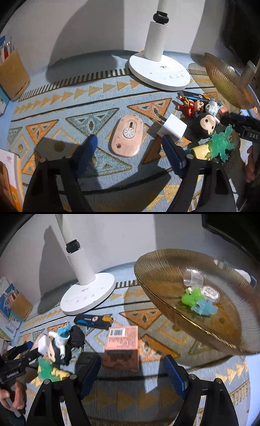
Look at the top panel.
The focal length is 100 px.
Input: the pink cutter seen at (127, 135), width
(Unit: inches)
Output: About 1.4in
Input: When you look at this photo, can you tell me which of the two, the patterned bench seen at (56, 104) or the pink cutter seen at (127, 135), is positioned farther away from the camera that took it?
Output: The patterned bench
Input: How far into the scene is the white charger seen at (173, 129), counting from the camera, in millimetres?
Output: About 108mm
